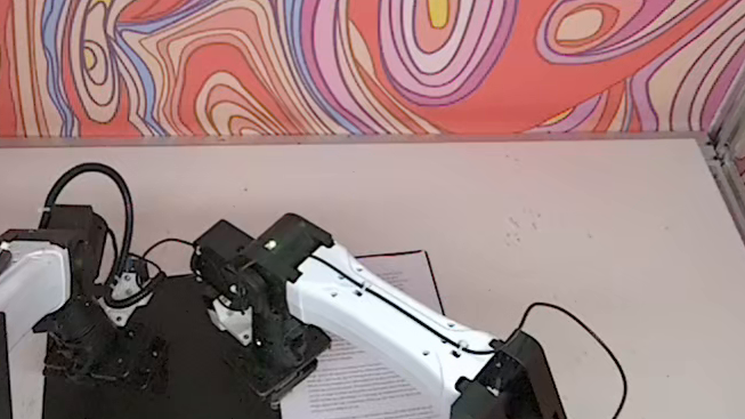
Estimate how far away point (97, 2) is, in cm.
110.3
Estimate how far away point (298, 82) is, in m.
1.215
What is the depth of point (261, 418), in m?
0.949
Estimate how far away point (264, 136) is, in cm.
127.8
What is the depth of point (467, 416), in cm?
61.5
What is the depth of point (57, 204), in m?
0.861
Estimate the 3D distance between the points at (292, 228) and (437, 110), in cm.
55.7
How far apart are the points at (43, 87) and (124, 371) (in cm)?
52.1
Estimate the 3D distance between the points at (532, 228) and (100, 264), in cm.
59.4
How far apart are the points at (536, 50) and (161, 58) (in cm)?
53.0
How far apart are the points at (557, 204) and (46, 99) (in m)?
0.778
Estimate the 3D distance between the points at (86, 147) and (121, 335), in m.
0.456
